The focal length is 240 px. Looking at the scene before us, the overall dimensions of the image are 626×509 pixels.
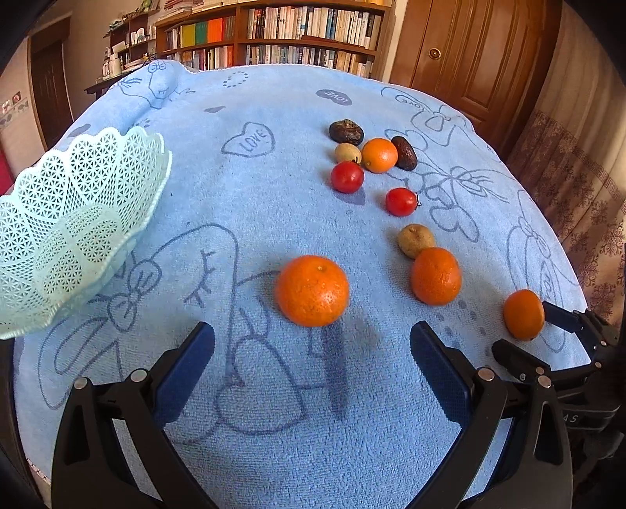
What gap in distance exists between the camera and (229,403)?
0.099 meters

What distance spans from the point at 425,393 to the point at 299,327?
0.280 feet

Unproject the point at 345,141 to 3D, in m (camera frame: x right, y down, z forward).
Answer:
(0.041, -0.135, 0.258)

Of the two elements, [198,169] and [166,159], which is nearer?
[166,159]

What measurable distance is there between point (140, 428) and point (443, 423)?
145 mm

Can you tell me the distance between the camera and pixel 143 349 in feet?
0.344

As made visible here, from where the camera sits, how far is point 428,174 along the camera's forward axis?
251mm

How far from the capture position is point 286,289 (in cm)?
11.8

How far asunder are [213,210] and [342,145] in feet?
0.461

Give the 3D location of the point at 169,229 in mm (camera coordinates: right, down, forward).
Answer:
(-105, -20, 157)

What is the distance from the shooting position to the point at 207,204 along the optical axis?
178 mm

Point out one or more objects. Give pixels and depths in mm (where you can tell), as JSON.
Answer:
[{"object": "brownish round fruit", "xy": [415, 240], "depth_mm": 161}, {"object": "small tan fruit", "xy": [346, 153], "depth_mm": 220}, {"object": "panelled wooden door", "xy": [465, 58]}]

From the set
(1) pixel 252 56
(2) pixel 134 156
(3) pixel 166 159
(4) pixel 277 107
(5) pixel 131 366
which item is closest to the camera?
(5) pixel 131 366

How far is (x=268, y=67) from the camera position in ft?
1.322

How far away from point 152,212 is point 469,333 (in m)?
0.216

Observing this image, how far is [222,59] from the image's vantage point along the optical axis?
108.7cm

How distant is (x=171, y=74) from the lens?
29.7cm

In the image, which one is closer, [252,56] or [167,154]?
[167,154]
